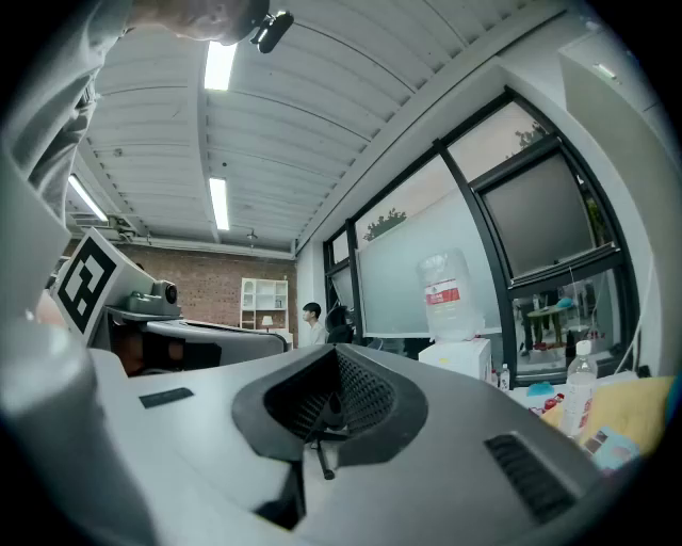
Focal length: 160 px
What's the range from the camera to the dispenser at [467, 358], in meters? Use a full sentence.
From where the picture was taken, the dispenser at [467, 358] is about 0.50m away.

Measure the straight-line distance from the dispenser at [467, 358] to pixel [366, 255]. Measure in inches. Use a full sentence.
The actual distance between the dispenser at [467, 358] and pixel [366, 255] is close to 74in.

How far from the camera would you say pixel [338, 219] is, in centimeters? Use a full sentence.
The camera sees pixel [338, 219] at a depth of 265cm.

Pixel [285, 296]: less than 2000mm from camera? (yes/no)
no

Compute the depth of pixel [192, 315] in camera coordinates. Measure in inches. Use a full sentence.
Along the camera's viewing axis, pixel [192, 315] is 99in out.

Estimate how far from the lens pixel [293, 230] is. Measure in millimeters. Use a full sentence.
Pixel [293, 230] lies at roughly 3336mm from the camera.

